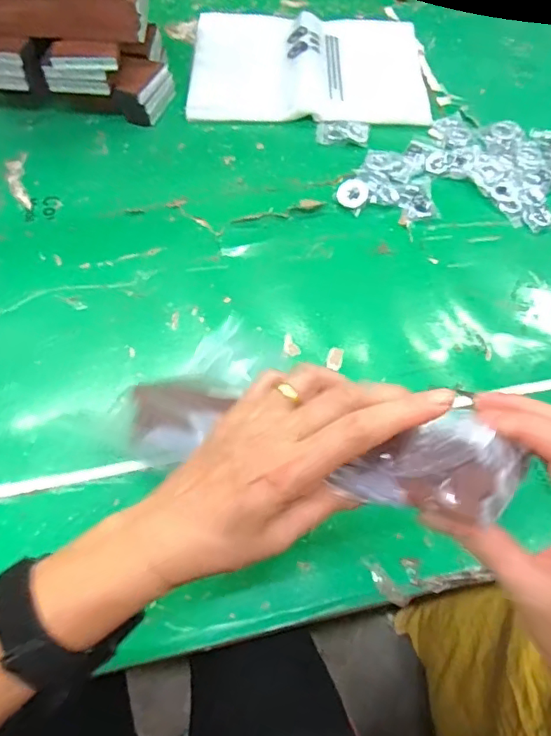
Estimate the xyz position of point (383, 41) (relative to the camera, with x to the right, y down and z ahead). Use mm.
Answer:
(162, -489, 800)

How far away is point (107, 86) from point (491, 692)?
0.96 metres

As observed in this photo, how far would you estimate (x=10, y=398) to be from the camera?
0.51 m

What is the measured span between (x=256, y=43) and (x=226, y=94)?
0.367 feet

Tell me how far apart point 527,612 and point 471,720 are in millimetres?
619

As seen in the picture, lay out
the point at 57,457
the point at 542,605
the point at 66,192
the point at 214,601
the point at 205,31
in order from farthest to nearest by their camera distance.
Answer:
the point at 205,31
the point at 66,192
the point at 57,457
the point at 214,601
the point at 542,605

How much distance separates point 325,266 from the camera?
0.60 meters

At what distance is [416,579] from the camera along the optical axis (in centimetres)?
43.0

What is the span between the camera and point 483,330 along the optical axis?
55.6 centimetres

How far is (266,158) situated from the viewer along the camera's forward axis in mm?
683

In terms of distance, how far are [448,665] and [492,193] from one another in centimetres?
68.2

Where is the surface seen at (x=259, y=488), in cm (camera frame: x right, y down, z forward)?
(-0.8, 6.0, 26.6)

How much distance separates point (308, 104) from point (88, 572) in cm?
66.9

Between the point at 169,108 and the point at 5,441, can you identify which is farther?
the point at 169,108

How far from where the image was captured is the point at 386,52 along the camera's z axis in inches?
30.99

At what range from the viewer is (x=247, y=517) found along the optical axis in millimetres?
267

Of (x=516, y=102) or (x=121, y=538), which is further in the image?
(x=516, y=102)

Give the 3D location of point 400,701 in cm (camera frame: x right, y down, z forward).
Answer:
(21.7, 57.8, 91.3)

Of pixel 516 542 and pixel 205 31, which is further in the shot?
pixel 205 31

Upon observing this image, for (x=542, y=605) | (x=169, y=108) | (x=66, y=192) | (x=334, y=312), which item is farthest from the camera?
(x=169, y=108)

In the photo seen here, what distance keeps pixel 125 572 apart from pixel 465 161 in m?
0.62

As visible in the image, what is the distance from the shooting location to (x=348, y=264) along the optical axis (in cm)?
60.0

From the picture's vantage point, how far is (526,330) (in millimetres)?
559
